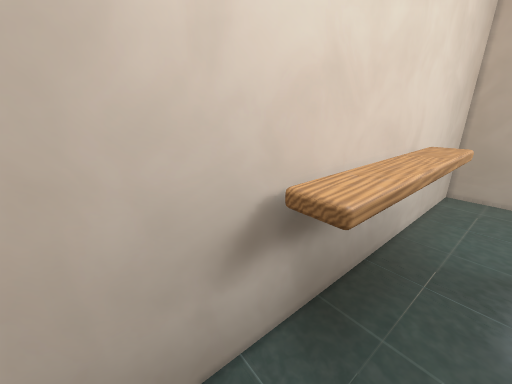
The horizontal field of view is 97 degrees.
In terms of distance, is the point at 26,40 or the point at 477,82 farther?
the point at 477,82

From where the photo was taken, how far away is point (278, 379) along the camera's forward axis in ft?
2.440

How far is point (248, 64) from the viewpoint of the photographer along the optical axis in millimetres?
566

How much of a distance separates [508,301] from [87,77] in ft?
5.645

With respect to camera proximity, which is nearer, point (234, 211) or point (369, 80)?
point (234, 211)

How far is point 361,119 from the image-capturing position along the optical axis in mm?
957

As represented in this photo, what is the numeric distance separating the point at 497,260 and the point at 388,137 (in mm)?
1005

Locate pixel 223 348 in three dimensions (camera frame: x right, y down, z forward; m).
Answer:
(-0.109, 0.527, 0.762)

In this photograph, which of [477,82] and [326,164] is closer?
[326,164]

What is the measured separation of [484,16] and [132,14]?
8.174ft

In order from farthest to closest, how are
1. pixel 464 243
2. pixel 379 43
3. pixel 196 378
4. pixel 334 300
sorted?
1. pixel 464 243
2. pixel 334 300
3. pixel 379 43
4. pixel 196 378

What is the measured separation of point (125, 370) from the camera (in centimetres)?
55.8

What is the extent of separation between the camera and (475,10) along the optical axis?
4.979 ft

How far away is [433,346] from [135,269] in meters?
1.063

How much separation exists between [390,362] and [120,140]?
1.065m

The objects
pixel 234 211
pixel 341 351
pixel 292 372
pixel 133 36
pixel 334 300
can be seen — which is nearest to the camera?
pixel 133 36

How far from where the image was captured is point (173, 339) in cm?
62.5

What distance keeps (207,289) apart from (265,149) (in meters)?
0.442

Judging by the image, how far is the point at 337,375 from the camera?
29.61 inches

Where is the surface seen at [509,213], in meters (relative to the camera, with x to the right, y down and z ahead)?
(2.146, 0.182, 1.917)

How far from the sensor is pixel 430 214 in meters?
1.926

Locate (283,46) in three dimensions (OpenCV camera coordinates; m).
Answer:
(0.075, -0.398, 0.619)

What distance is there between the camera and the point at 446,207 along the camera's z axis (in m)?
2.061
